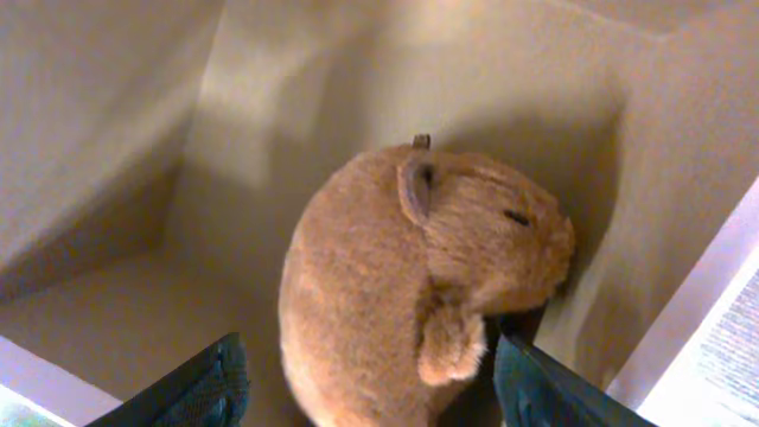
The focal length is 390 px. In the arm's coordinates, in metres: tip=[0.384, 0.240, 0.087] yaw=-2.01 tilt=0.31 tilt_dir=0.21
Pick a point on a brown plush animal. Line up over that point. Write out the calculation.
Brown plush animal: at (433, 244)
Spot straight below the gripper: (388, 317)
Offset right in the picture: about 0.012 m
Offset up in the picture: about 0.022 m
Picture right, in the arm's axes = (cos(yaw), sin(yaw)) = (cos(-2.01), sin(-2.01)) = (-0.425, -0.905)
Picture up, in the arm's axes = (-sin(yaw), cos(yaw)) = (0.905, -0.425)
Move = offset right * picture right + offset up * picture up = 0.012 * (-0.425, -0.905) + 0.022 * (0.905, -0.425) = (0.015, -0.020) m
Target = tip + move = (0.384, 0.240) + (0.015, -0.020) = (0.399, 0.220) m
Length of the move = sqrt(0.015^2 + (-0.020)^2) = 0.025 m
Lined up before moving (within 0.02 m)? 0.025 >= 0.02, so no
